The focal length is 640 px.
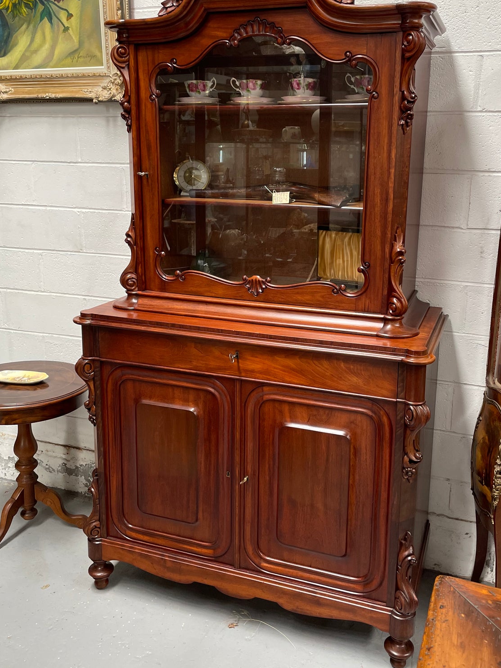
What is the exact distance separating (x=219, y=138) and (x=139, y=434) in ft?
3.32

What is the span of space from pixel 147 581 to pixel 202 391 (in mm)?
856

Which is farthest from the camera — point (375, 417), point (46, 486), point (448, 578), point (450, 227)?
point (46, 486)

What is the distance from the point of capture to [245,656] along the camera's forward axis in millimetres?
2073

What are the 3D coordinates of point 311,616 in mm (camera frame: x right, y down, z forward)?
(204, 936, 2184)

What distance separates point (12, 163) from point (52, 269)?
489 mm

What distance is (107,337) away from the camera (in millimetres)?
2130

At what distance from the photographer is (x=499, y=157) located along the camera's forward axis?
2076 mm

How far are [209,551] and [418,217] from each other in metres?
1.33

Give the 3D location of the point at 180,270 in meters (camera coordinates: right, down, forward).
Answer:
(-0.23, -0.21, 2.10)

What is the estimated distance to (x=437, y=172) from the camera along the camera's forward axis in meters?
2.16

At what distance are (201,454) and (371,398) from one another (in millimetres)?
604

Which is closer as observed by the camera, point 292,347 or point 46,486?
point 292,347

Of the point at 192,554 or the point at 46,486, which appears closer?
the point at 192,554

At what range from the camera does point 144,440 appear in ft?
7.19

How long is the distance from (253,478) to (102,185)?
137cm

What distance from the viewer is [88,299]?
281cm

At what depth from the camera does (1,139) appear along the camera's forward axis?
9.15 feet

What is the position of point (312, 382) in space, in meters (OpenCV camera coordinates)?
(0.18, 0.14, 1.89)

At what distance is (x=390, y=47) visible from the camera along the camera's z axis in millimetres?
1667

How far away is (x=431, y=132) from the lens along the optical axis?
2137 mm

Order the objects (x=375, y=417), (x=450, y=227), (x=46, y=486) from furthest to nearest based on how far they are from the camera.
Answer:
(x=46, y=486), (x=450, y=227), (x=375, y=417)

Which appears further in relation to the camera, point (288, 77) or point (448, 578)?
point (288, 77)
